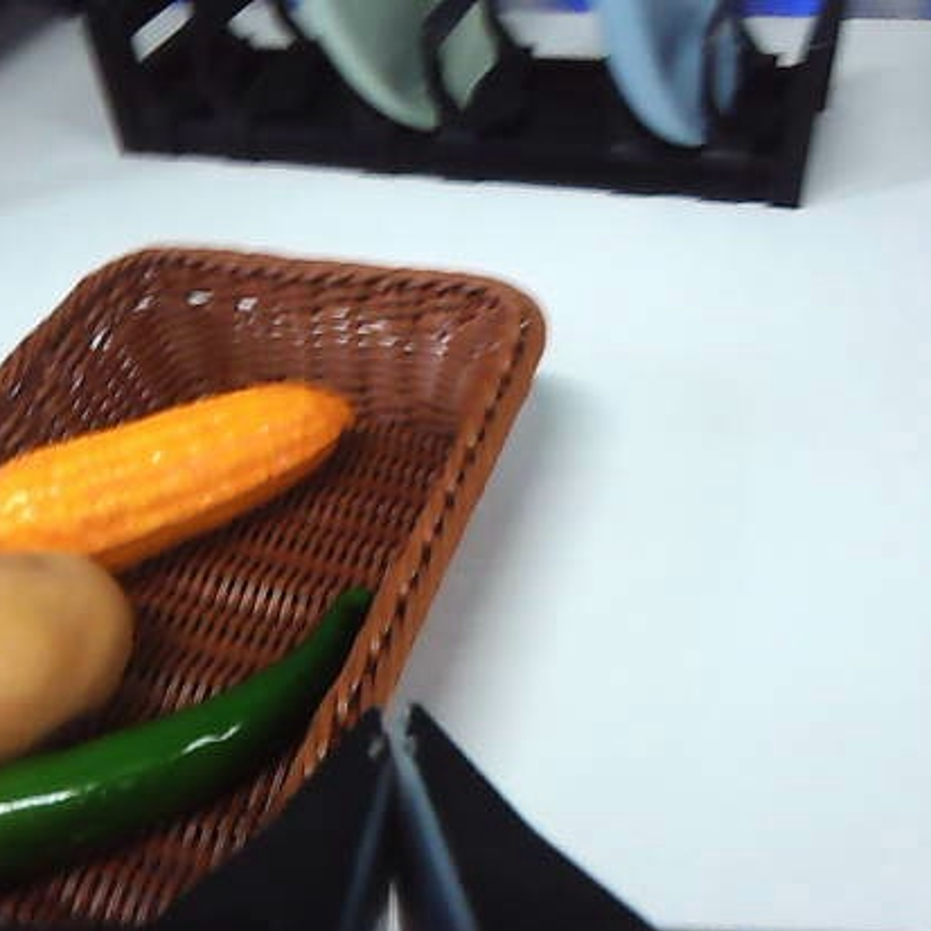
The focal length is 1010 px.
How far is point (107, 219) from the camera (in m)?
0.605
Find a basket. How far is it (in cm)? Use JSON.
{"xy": [429, 350], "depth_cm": 40.6}
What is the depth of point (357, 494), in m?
0.400
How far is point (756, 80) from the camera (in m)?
0.562
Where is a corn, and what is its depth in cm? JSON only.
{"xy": [118, 494], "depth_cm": 34.3}
